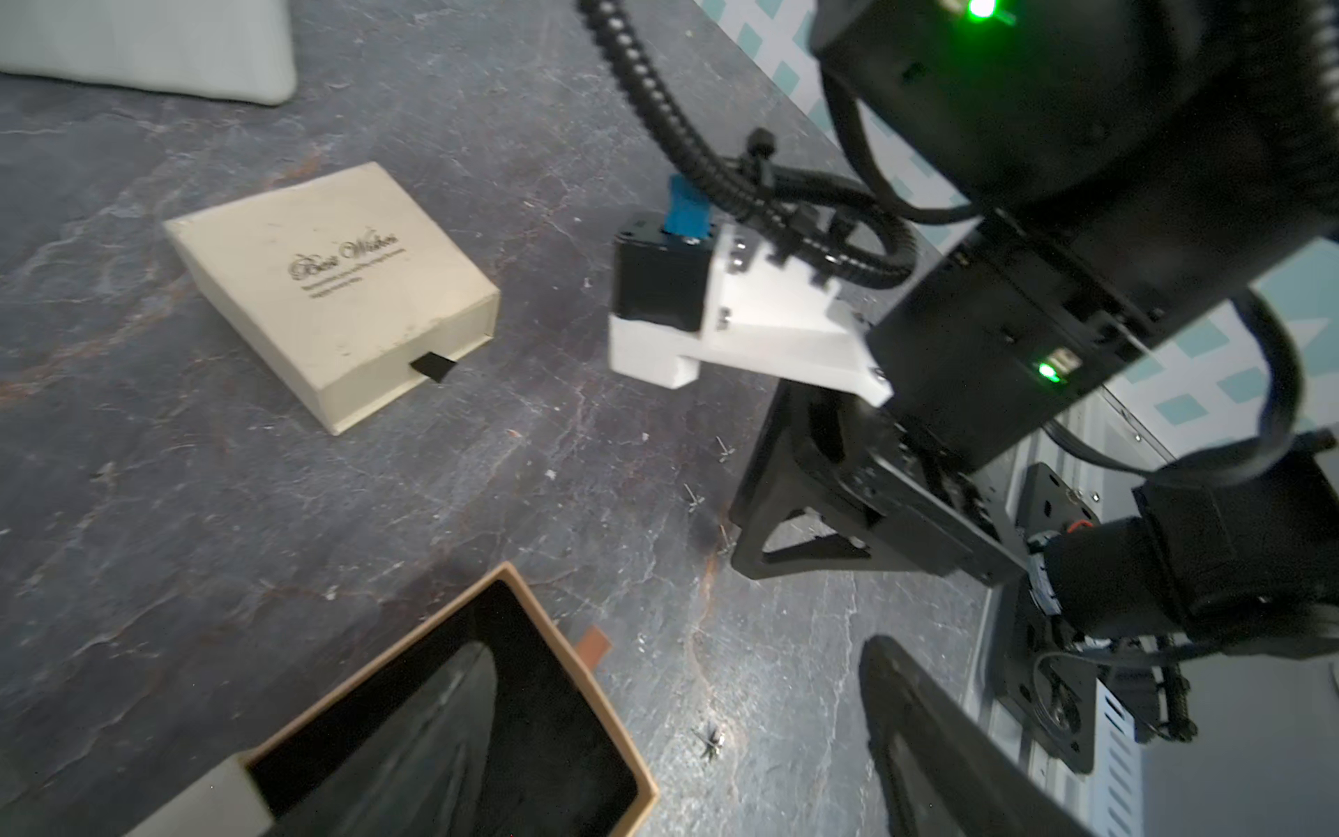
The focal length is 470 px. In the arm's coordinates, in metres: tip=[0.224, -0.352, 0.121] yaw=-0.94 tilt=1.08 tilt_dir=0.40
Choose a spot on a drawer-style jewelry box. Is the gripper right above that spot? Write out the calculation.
Drawer-style jewelry box: pixel (558, 651)
Spot straight below the gripper: (578, 692)
Error right in the image: about -0.008 m
Error up in the image: about 0.011 m
Image right, in the arm's axes = (cos(yaw), sin(yaw)) = (cos(-0.94), sin(-0.94)) = (0.590, -0.808)
Image up, in the arm's axes = (-sin(yaw), cos(yaw)) = (0.808, 0.590)
Move = error right * image right + error up * image up = -0.008 * (0.590, -0.808) + 0.011 * (0.808, 0.590) = (0.004, 0.013) m
Target = tip + move = (0.224, -0.352) + (0.004, 0.013) = (0.228, -0.339) m
Length of the move = sqrt(0.004^2 + 0.013^2) = 0.014 m
Lined up (within 0.02 m)? 0.014 < 0.02, so yes
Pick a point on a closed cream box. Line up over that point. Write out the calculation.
Closed cream box: pixel (340, 291)
Spot straight below the gripper: (578, 692)
Error right in the image: about -0.108 m
Error up in the image: about 0.120 m
Image right, in the arm's axes = (cos(yaw), sin(yaw)) = (cos(-0.94), sin(-0.94)) = (0.590, -0.808)
Image up, in the arm's axes = (-sin(yaw), cos(yaw)) = (0.808, 0.590)
Move = error right * image right + error up * image up = -0.108 * (0.590, -0.808) + 0.120 * (0.808, 0.590) = (0.033, 0.158) m
Target = tip + move = (0.224, -0.352) + (0.033, 0.158) = (0.257, -0.194) m
Length of the move = sqrt(0.033^2 + 0.158^2) = 0.161 m
Lined up before moving (within 0.02 m)? 0.161 >= 0.02, so no
